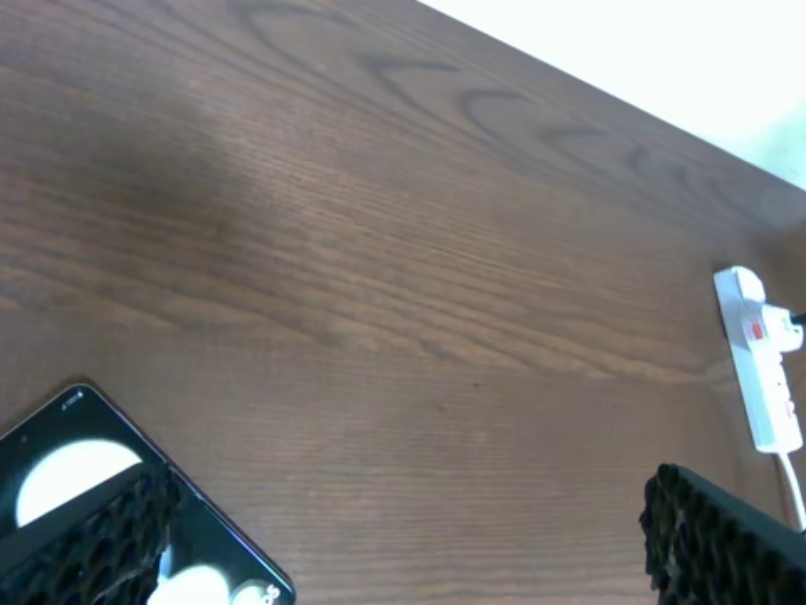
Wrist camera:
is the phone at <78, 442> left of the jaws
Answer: yes
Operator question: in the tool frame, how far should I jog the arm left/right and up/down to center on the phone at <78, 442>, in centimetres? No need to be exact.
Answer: 16 centimeters left, 11 centimeters down.
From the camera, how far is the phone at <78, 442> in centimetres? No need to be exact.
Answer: Roughly 26 centimeters.
